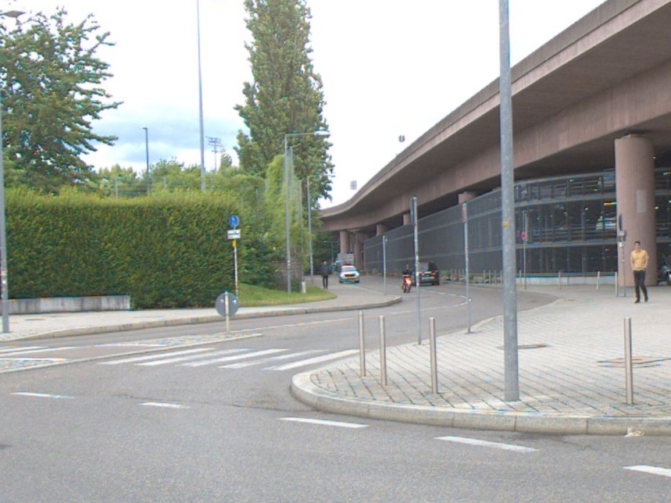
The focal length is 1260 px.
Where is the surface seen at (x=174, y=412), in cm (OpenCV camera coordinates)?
(-205, 197, 1642)

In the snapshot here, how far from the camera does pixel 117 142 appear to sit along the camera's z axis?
165ft

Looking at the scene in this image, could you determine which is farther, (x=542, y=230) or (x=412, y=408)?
(x=542, y=230)

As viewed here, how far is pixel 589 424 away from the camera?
12.8 meters

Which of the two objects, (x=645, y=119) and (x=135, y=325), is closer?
(x=135, y=325)

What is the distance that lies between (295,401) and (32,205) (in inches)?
1122

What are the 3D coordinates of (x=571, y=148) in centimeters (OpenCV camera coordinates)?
(1394, -584, 7377)

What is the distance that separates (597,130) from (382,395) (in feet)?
179

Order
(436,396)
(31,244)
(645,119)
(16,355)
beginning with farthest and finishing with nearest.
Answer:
1. (645,119)
2. (31,244)
3. (16,355)
4. (436,396)

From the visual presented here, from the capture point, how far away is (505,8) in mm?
14505

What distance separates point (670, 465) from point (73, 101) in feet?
128

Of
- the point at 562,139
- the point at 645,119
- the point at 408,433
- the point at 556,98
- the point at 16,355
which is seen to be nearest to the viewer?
the point at 408,433

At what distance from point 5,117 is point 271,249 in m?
22.7

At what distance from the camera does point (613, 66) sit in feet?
195

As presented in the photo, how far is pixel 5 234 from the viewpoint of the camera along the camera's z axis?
35.0 metres

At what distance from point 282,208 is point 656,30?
25023 millimetres

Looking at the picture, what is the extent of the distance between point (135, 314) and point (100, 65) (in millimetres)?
11558

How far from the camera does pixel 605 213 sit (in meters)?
74.2

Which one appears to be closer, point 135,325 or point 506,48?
point 506,48

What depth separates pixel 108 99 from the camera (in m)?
50.3

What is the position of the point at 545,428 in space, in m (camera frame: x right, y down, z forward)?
(2.19, 1.77, 13.03)

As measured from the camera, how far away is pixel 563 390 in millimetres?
15309

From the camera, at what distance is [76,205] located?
146ft
